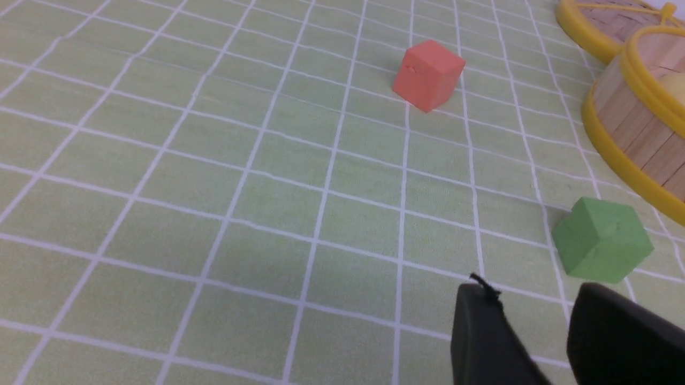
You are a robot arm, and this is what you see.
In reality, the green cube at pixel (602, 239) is 5.4 cm wide.
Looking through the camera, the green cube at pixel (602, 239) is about 26.4 cm away.
